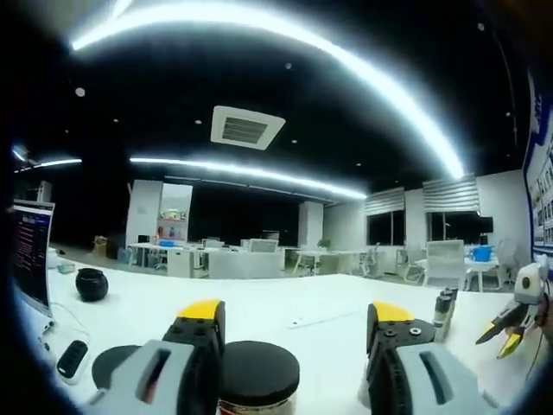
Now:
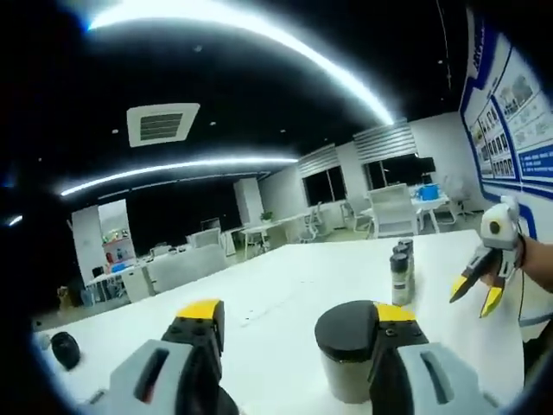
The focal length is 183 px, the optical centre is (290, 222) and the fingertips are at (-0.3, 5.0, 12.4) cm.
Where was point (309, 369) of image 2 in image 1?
[346, 379]
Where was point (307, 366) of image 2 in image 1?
[345, 376]
